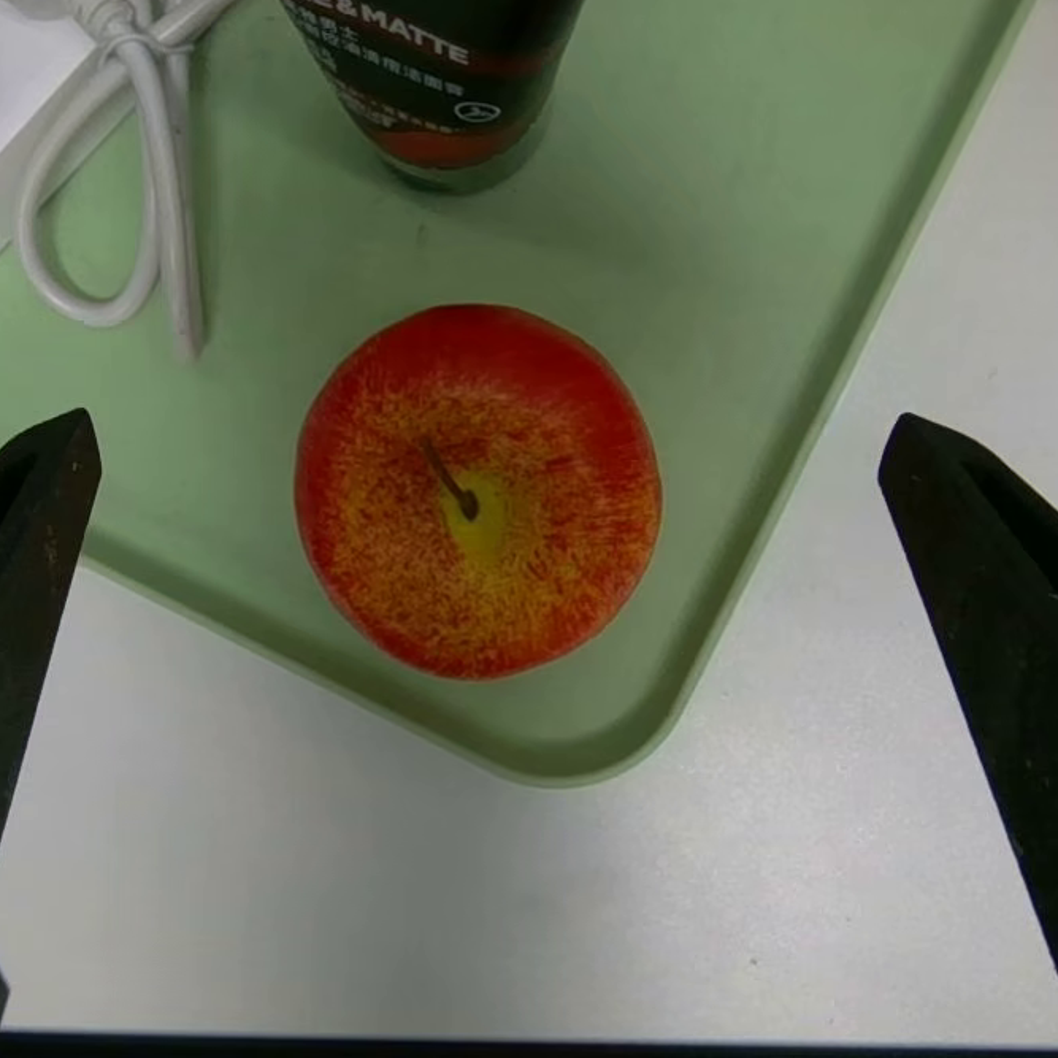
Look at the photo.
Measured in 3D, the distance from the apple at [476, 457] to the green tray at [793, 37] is 14 cm.
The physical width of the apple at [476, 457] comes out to 7 cm.
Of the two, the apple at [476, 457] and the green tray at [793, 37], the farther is the green tray.
